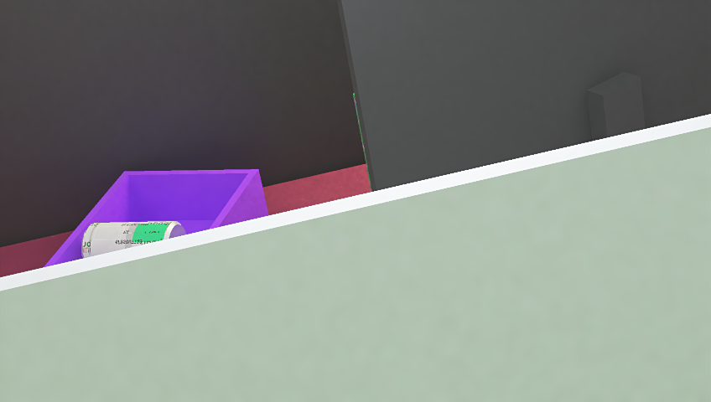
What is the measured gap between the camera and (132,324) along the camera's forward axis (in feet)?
3.86

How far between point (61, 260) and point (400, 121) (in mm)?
633

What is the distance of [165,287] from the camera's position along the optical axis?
1.17 metres

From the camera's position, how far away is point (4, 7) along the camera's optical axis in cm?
212.8

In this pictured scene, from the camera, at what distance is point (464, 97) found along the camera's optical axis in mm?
1640

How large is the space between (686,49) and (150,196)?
793 mm

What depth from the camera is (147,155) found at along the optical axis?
2.25 meters

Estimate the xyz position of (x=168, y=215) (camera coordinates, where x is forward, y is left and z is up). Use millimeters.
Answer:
(2242, 257, -20)

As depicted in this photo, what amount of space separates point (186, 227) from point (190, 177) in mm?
72

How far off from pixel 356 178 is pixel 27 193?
457 mm

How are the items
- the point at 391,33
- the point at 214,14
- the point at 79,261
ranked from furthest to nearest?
the point at 214,14 → the point at 391,33 → the point at 79,261

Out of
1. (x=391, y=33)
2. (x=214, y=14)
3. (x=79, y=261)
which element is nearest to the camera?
(x=79, y=261)

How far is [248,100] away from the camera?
2.24 metres

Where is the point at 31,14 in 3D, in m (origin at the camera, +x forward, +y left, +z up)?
(2.138, 0.426, 0.245)

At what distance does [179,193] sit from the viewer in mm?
2217

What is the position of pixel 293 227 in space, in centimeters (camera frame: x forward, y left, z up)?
(116.4, 4.5, -1.9)

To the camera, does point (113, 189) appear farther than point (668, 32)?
Yes

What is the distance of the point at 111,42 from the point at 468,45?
27.81 inches

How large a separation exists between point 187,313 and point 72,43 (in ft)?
3.47

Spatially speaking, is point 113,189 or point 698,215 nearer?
point 698,215

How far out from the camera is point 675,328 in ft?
4.13

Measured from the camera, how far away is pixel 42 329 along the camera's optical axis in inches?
45.91
